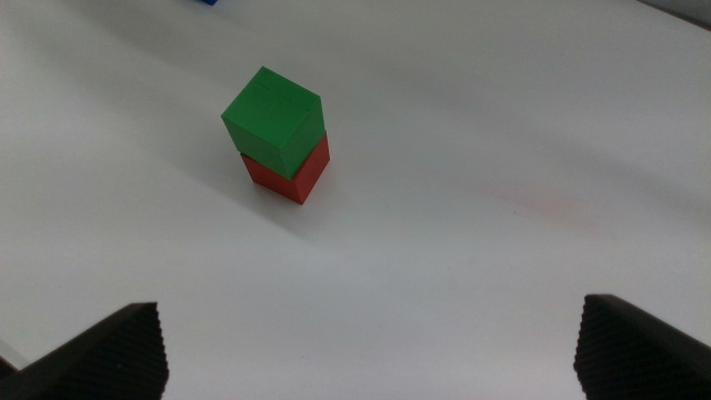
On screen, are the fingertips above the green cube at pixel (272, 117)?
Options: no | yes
no
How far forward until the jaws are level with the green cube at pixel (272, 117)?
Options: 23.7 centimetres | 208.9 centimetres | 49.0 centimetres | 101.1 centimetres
23.7 centimetres
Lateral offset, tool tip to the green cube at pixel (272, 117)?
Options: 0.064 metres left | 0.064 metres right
0.064 metres left
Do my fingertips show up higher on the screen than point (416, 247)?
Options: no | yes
no
